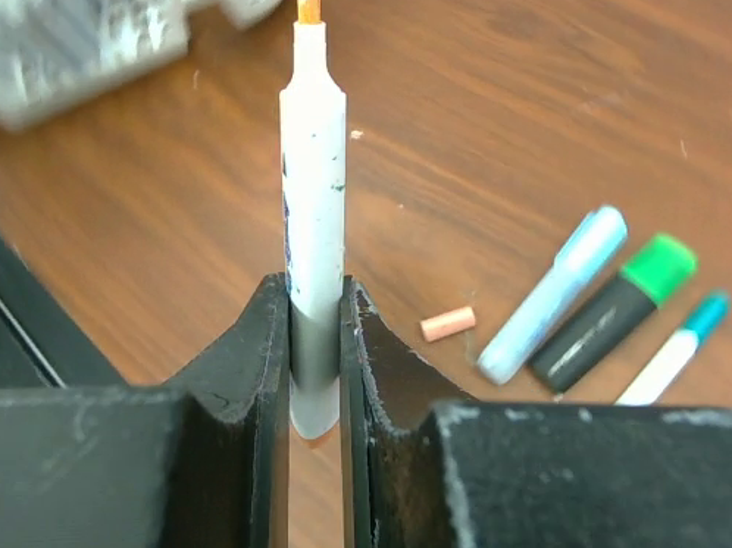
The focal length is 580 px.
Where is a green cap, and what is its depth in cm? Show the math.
Pixel: (660, 268)
Opposite edges: (640, 287), (684, 245)
Size in pixels = √((684 - 640)² + (287 - 245)²) = 61 px
Real size ≈ 3.4 cm
Distance = focal length · real size / size in pixels = 580 · 3.4 / 61 = 32.3 cm
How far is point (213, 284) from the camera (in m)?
0.39
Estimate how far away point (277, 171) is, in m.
0.41
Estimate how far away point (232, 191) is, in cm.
41.6
